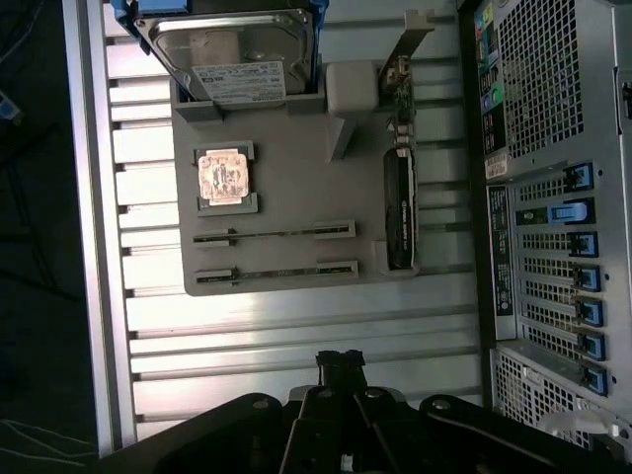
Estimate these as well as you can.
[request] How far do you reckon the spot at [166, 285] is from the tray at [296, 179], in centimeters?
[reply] 15.9 centimeters
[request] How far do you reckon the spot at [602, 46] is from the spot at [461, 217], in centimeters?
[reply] 18.4 centimeters
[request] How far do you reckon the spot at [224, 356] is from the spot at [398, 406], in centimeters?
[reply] 29.6 centimeters
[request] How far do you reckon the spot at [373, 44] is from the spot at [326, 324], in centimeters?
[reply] 27.1 centimeters
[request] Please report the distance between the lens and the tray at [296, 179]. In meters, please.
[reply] 0.360 meters
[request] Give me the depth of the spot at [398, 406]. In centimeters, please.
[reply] 10.1 centimeters
